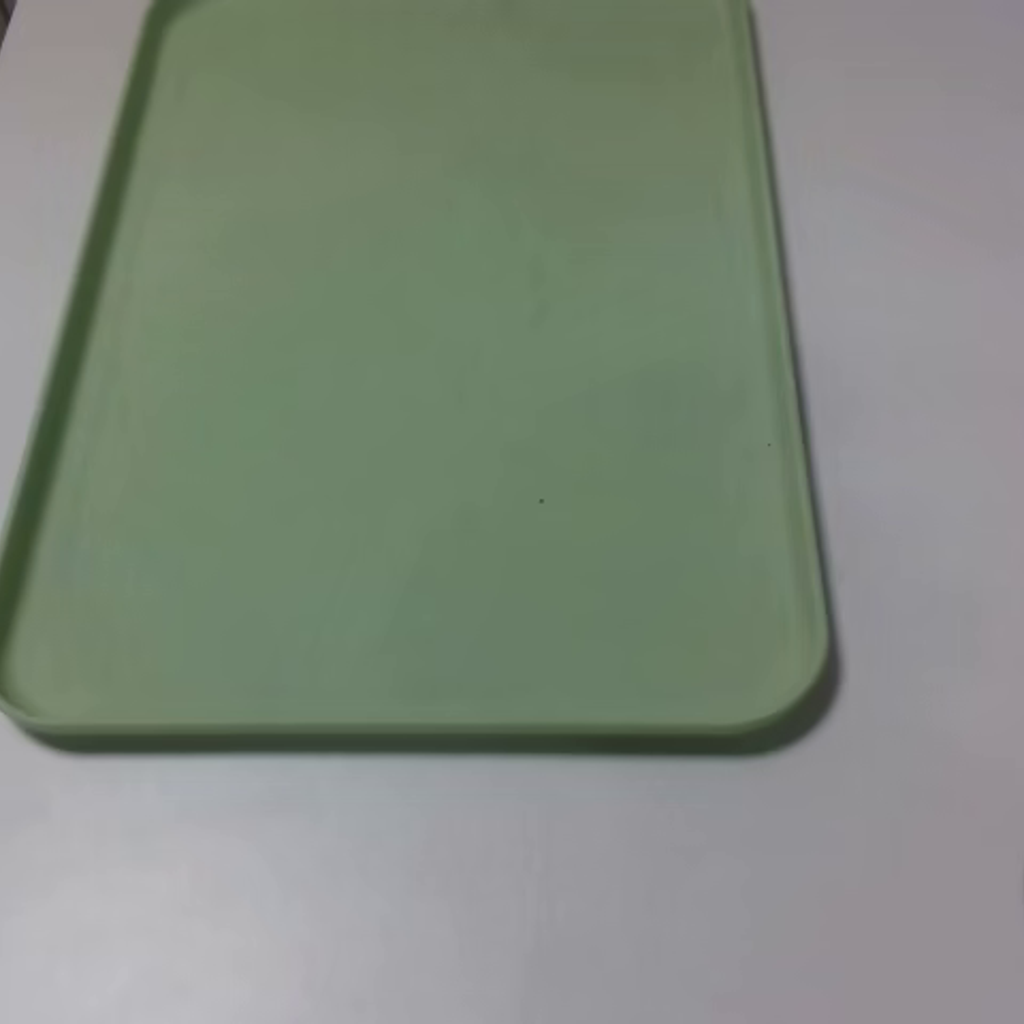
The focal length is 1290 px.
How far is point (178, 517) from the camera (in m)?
0.437
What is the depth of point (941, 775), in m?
0.365
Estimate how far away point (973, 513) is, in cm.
41.2
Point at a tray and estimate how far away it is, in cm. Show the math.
Pixel: (419, 446)
Opposite edges: (52, 371), (792, 371)
Size in the image = 792 - 52 = 740 px
Real size ~ 26.2 cm
Depth = focal length * real size / size in the image = 1290 * 26.2 / 740 = 45.7 cm
